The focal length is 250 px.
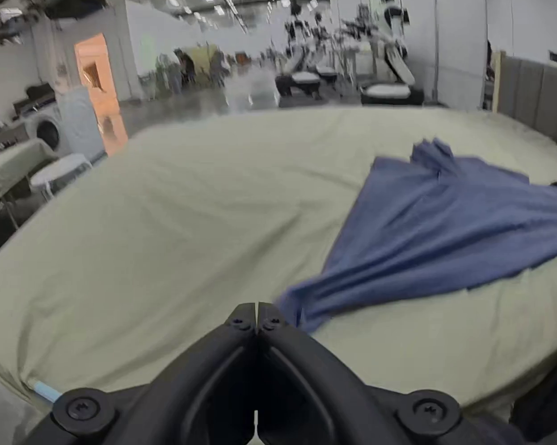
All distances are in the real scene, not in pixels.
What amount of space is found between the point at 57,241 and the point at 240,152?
505mm

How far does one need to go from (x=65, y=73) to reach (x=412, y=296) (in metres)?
8.698

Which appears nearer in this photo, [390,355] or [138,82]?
[390,355]

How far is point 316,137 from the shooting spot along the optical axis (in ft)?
2.346

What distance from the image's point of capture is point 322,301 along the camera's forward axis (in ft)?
0.880

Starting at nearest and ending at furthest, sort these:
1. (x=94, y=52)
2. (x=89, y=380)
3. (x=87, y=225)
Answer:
(x=89, y=380)
(x=87, y=225)
(x=94, y=52)

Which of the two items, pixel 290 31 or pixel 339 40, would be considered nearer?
pixel 290 31

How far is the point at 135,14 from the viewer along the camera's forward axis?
4621 millimetres

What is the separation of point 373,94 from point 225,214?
8.697ft

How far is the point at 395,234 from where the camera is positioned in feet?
1.102

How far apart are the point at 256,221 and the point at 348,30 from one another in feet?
9.533

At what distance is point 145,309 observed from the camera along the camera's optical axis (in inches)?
10.91

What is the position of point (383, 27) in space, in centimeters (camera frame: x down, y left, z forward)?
(-204.4, -119.4, 204.1)

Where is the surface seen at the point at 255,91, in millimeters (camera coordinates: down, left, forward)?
(-2726, 458, 4787)

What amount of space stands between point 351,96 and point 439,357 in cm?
404.6

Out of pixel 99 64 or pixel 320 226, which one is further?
pixel 99 64

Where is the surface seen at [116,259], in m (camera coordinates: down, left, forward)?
(0.066, 0.257, 0.349)

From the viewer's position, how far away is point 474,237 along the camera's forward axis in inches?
11.98

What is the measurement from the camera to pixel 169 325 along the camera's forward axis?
259 millimetres

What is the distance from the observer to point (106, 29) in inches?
173.47

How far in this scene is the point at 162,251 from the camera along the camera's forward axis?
359mm

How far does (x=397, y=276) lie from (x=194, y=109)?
4457mm

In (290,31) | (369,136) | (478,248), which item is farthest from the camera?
(290,31)
